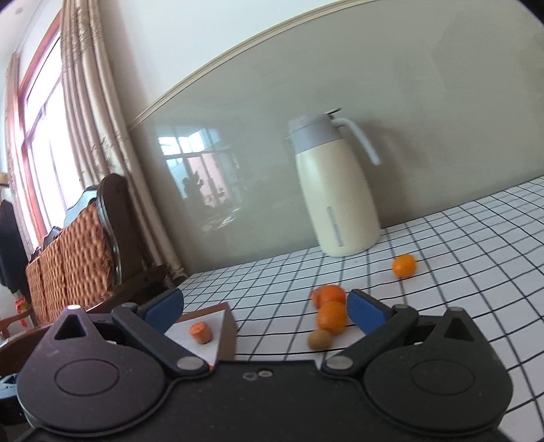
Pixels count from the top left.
camera to the spot at pixel [448, 170] longer than camera to the spot at pixel [254, 116]? Answer yes or no. -> no
camera to the spot at pixel [286, 60] distance pls
[mm] -> 520
how far away is the spot at pixel [115, 286] from the camera in this shot
[mm] -> 637
I need the actual distance from the spot at pixel [286, 60] to the spot at pixel [254, 116], not the on-screen one. [mm] -> 170
